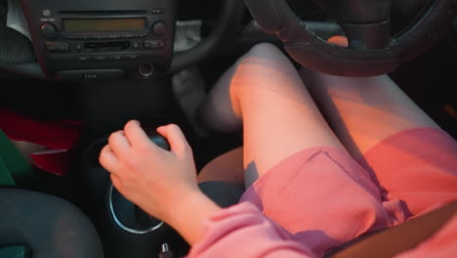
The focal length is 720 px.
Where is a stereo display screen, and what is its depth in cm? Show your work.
Pixel: (103, 24)
Opposite edges: (63, 25), (145, 24)
Size in pixels = √((145 − 63)² + (25 − 24)²) = 82 px
True size ≈ 14.0 cm
Depth = focal length × true size ÷ size in pixels = 720 × 14.0 ÷ 82 = 122.9 cm
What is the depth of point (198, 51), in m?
1.371
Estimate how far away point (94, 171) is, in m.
1.381
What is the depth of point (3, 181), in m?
1.188
